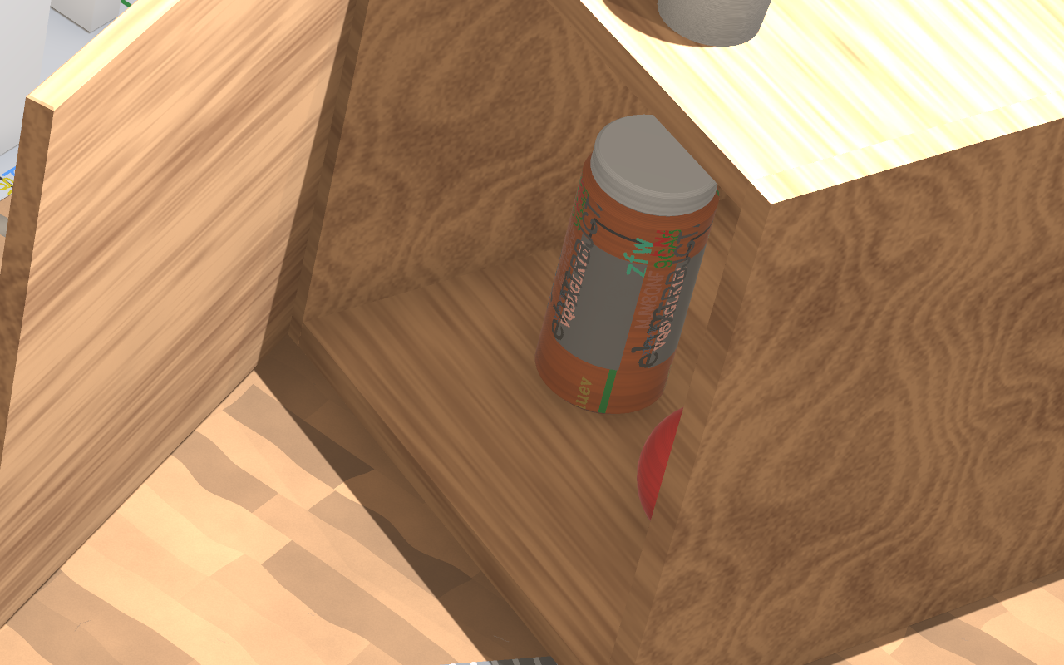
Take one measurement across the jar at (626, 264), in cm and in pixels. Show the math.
Actual size ≈ 6.9 cm
Edge pixels: (562, 246), (694, 284)
Size in pixels = √((694 - 562)² + (284 - 246)²) = 137 px
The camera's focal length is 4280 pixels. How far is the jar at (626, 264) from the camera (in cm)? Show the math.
Depth = focal length · actual size / size in pixels = 4280 · 6.9 / 137 = 215.6 cm
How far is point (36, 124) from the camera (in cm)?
179.3
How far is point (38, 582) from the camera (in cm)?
203.6
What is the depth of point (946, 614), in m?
2.15
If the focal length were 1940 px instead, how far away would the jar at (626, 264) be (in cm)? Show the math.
Depth = focal length · actual size / size in pixels = 1940 · 6.9 / 137 = 97.7 cm
